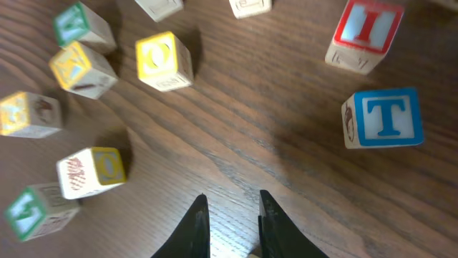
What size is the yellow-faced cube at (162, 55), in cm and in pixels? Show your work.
True size ≈ 4.1 cm
Endpoints: (159, 34), (168, 90)
Size in pixels = √((168 − 159)² + (90 − 34)²) = 57 px
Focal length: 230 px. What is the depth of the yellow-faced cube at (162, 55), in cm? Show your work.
Distance from the camera = focal length × true size / size in pixels = 230 × 4.1 / 57 = 16.5 cm
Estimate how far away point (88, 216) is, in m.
0.19
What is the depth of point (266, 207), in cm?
7.8
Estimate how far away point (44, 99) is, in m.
0.20
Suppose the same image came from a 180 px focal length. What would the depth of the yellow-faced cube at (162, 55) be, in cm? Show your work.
Distance from the camera = focal length × true size / size in pixels = 180 × 4.1 / 57 = 12.9 cm
